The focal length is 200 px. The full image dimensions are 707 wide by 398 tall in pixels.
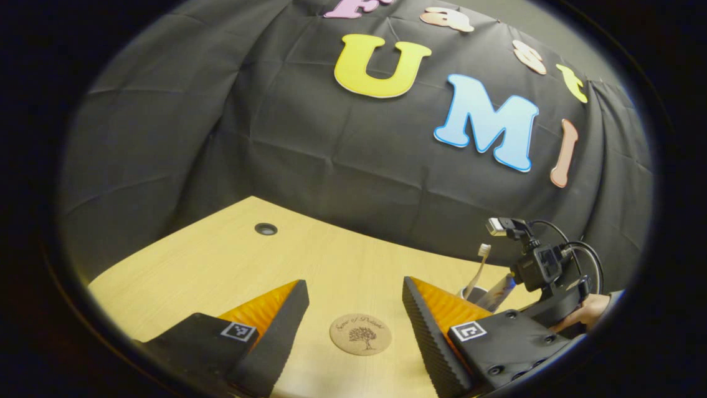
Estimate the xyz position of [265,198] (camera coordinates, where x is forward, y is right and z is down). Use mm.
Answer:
(745, -351, 0)

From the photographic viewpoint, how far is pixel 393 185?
2.238 feet

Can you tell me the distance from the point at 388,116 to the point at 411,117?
8.3 cm

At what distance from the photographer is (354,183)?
0.696m

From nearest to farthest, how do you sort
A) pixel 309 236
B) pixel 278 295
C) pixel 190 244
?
pixel 278 295, pixel 190 244, pixel 309 236

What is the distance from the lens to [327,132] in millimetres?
680

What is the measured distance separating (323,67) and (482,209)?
35.25 inches

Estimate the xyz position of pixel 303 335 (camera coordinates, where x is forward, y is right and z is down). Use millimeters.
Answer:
(204, -68, 210)

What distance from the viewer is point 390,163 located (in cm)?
67.2

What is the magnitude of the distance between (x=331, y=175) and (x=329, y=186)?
0.143ft

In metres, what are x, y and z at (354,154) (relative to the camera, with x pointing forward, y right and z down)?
(0.681, 0.004, -0.176)

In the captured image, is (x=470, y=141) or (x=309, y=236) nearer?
(x=309, y=236)

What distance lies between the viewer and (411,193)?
0.678 meters

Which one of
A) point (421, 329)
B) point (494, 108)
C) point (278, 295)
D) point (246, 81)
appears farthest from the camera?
point (246, 81)

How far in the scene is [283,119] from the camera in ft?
2.258

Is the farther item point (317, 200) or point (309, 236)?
point (317, 200)

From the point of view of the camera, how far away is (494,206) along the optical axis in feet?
2.084

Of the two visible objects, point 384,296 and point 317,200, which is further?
point 317,200

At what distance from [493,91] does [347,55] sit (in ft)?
2.047

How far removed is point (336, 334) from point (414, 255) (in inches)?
15.04

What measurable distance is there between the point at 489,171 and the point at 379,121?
46.6 cm

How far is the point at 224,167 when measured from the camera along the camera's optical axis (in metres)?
0.748

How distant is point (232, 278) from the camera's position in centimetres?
26.0
